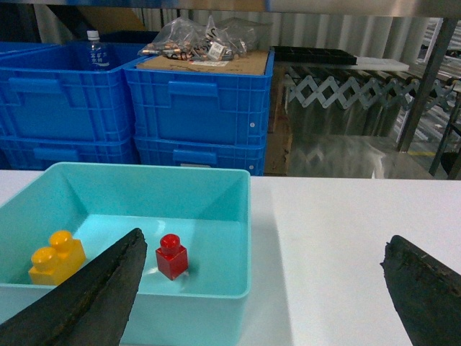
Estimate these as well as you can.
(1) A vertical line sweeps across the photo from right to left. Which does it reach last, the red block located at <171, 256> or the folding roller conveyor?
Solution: The red block.
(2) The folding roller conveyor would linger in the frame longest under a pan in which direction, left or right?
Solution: Right.
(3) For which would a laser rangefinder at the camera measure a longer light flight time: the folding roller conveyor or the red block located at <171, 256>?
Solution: The folding roller conveyor.
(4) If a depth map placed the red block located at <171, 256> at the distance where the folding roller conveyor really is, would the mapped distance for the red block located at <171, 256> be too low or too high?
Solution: Too high.
